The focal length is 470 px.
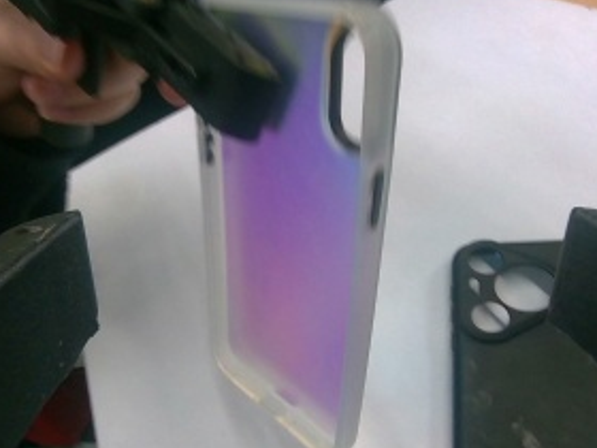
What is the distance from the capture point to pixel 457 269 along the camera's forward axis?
0.255m

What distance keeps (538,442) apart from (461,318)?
6.4cm

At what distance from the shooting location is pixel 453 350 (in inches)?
9.05

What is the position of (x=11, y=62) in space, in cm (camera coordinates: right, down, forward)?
(-12.3, -6.9, 19.7)

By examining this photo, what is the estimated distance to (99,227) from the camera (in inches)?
16.05

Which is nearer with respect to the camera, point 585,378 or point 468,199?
point 585,378

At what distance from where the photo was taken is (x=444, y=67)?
417mm

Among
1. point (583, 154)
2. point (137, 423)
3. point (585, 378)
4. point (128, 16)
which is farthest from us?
point (583, 154)

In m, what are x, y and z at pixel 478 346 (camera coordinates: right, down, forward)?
(0.086, 0.059, 0.222)

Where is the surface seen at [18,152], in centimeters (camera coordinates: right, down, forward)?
(-14.8, -3.7, 24.1)

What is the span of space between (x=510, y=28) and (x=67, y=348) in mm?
465

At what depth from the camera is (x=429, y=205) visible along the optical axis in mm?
308

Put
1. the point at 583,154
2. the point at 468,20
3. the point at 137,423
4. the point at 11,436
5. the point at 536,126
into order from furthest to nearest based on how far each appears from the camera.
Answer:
the point at 468,20, the point at 536,126, the point at 583,154, the point at 137,423, the point at 11,436

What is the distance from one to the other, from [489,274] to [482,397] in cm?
6.8

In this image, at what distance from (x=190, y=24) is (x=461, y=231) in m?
0.212

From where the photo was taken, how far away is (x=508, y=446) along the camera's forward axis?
18.9 cm

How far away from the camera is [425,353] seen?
0.239 metres

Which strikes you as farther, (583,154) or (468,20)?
(468,20)

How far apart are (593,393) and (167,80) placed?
207mm

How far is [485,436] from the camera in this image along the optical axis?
0.639 ft

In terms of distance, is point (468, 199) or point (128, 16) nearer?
point (128, 16)

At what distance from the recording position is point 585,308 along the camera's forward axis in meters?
0.082

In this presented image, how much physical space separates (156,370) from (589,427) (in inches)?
8.91
